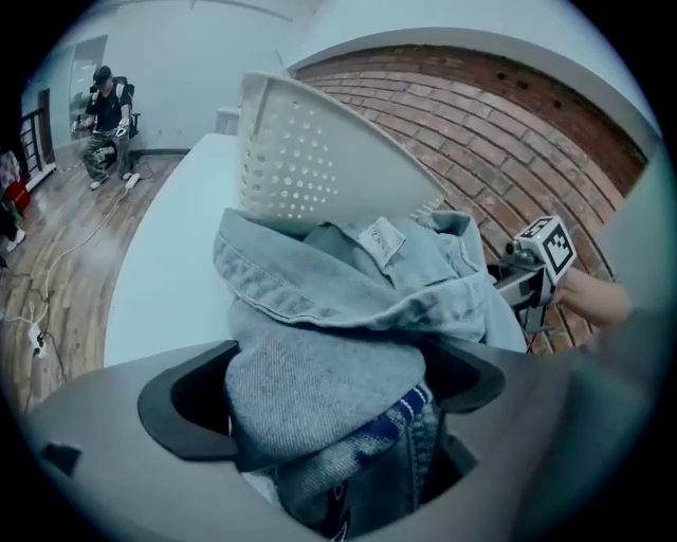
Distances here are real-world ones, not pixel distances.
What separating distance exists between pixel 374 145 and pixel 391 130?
2.074 ft

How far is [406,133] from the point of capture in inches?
18.48

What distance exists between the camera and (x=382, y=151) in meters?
0.123

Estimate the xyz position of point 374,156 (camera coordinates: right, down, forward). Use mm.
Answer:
(35, -101, 125)

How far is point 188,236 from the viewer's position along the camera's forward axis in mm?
128

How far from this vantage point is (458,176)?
0.370m

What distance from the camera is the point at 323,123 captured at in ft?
0.327

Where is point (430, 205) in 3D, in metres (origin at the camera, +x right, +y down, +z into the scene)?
(0.155, -0.101, 0.232)

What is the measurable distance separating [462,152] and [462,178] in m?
0.085

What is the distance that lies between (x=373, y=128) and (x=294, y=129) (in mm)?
66

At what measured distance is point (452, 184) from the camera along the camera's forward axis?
0.389m

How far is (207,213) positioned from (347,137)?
0.174m

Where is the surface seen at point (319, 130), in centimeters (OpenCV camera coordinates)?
(-1.3, -10.7, 10.2)

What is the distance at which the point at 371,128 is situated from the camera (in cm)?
10.7

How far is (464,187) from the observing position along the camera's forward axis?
1.187ft

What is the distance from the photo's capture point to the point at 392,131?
1.677 feet

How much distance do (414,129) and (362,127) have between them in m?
0.582

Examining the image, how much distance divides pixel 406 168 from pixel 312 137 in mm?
108
